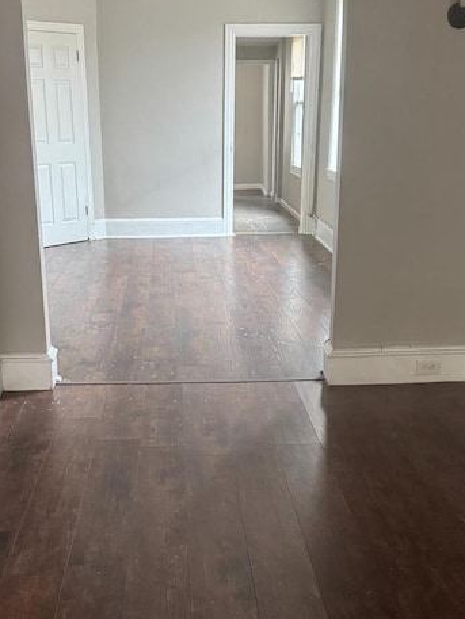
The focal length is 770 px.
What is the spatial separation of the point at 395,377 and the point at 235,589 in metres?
1.90

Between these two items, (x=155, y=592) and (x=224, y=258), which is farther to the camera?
(x=224, y=258)

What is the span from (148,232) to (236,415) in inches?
198

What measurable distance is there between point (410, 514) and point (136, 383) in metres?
1.68

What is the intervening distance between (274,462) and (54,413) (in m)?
1.10

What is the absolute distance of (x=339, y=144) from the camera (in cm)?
365

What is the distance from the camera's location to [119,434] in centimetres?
333

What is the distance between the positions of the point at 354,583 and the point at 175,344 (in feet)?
7.98

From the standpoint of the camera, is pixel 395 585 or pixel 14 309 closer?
pixel 395 585

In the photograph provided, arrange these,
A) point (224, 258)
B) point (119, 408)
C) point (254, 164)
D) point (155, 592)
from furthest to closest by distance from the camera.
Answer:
point (254, 164) → point (224, 258) → point (119, 408) → point (155, 592)

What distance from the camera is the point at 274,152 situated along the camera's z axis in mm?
11473

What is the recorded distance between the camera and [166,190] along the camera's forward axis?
824cm

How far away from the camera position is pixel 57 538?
2530mm

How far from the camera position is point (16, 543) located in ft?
8.19

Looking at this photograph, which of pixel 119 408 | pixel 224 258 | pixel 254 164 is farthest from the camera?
pixel 254 164

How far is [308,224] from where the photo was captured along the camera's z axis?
27.8 ft

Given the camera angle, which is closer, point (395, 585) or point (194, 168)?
point (395, 585)

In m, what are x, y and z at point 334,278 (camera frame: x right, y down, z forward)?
(0.49, -0.15, 3.77)

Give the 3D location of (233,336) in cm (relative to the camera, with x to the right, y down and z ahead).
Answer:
(1, 17, 474)

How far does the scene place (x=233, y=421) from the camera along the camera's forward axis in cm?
348

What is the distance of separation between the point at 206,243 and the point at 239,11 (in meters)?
2.38

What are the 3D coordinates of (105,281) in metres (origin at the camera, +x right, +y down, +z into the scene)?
(-1.04, -0.23, 6.25)

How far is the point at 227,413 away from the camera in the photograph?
3566 mm
